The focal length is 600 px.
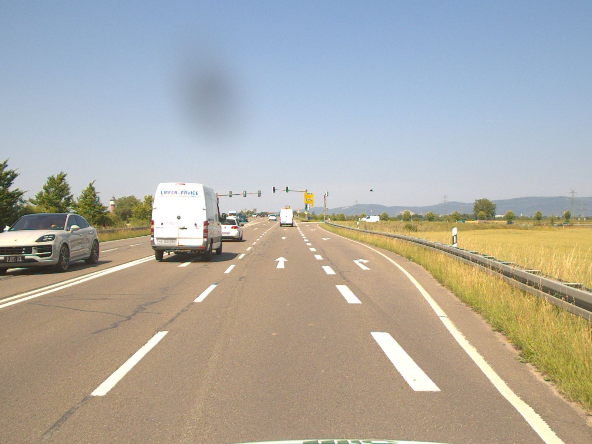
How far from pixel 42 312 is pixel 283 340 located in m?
4.39

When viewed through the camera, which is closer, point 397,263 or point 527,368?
point 527,368

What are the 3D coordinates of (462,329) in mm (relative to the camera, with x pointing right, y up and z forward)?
(2376, -1454, 8433)

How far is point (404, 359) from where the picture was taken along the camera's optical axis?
659 cm

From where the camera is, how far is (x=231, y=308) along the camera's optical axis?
1017cm

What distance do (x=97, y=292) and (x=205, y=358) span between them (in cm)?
645

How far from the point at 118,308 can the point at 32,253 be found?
317 inches

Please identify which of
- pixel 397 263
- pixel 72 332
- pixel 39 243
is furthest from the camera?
pixel 397 263

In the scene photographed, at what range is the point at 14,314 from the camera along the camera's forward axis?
369 inches

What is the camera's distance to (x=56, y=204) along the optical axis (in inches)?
1986

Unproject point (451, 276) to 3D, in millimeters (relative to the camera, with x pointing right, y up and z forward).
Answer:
(3620, -1204, 13791)

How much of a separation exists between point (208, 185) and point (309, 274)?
686 cm

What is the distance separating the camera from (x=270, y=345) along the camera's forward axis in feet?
23.8

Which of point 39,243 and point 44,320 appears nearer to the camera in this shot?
point 44,320

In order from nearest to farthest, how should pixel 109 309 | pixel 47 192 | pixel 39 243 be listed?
pixel 109 309
pixel 39 243
pixel 47 192

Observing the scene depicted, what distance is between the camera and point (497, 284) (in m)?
10.9

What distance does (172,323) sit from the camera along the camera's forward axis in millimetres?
8618

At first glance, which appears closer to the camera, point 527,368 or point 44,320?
point 527,368

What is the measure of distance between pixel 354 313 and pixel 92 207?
180 ft

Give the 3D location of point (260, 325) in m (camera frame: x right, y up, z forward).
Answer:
(-0.51, -1.40, 8.55)

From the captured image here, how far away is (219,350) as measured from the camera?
6.96 meters

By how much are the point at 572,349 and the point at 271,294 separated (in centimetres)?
697

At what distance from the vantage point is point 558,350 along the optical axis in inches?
243
